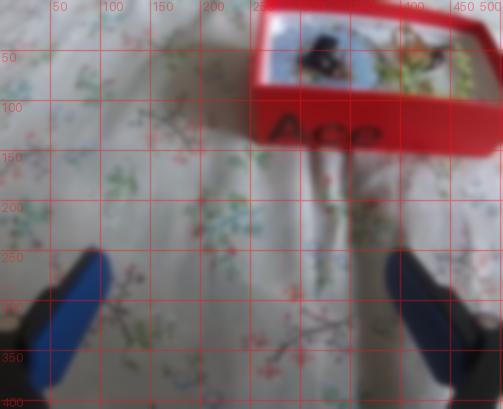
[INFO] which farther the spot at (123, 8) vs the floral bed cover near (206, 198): The spot at (123, 8)
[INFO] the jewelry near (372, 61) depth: 19.3 cm
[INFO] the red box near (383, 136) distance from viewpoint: 19.2 cm
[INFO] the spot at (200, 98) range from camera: 22.0 cm
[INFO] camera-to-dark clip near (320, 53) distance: 17.8 cm
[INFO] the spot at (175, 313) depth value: 16.8 cm
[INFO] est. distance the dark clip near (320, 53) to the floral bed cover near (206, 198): 11.1 cm
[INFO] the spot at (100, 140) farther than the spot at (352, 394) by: 4.9 cm
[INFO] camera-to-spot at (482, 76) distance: 18.0 cm
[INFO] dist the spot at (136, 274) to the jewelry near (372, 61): 19.9 cm
